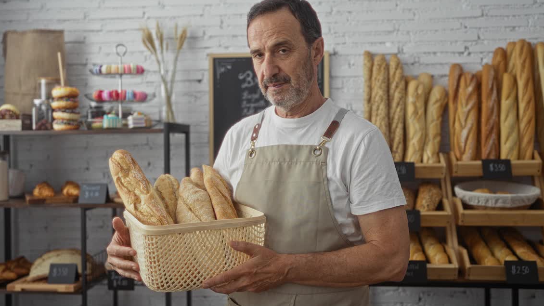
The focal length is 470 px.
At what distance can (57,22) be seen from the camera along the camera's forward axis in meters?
3.31

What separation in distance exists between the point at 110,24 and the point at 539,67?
281 centimetres

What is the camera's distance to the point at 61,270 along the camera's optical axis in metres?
2.85

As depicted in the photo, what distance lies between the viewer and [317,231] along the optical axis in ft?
4.63

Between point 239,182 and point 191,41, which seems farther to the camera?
point 191,41

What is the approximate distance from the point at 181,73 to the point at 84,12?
0.84 m

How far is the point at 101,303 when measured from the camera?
10.8ft

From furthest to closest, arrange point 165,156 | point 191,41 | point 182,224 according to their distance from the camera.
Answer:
1. point 191,41
2. point 165,156
3. point 182,224

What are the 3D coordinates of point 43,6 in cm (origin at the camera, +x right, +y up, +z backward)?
(-164, 105, -331)

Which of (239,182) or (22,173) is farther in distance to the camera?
(22,173)

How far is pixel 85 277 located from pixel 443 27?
2759 millimetres

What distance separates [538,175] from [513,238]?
41cm

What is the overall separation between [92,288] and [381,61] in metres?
2.54

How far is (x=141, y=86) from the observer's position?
3270mm

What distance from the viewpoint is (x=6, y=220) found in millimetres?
3252

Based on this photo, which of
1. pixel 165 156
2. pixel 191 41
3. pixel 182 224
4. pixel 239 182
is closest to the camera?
pixel 182 224

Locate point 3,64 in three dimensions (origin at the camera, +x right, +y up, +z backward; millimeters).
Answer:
(-1943, 638, -3340)

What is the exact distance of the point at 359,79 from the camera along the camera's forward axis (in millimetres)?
3144

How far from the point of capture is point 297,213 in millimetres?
1421

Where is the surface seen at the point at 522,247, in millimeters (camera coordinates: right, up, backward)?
(1411, -533, -2669)

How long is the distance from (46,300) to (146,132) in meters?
1.58

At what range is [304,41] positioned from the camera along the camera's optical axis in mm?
1450

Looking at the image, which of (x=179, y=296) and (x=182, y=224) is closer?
(x=182, y=224)
